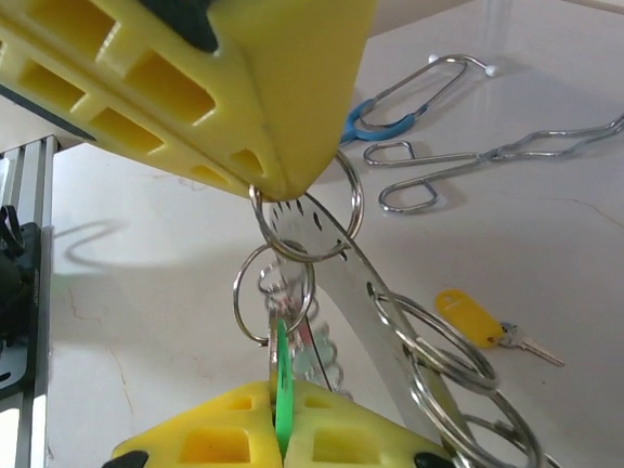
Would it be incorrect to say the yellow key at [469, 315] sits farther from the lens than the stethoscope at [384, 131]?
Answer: Yes
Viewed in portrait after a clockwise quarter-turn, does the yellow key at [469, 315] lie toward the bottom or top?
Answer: Bottom
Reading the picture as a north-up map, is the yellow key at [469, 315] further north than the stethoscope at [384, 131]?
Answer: No
